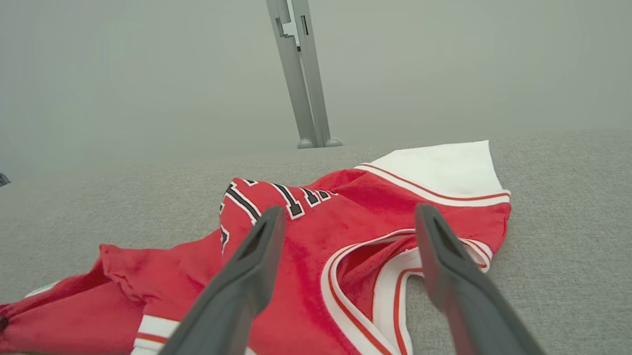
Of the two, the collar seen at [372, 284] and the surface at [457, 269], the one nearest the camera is the surface at [457, 269].
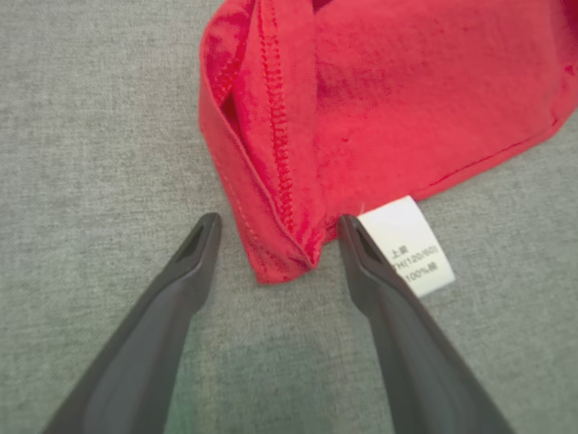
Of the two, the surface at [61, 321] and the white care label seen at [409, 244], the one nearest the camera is the surface at [61, 321].
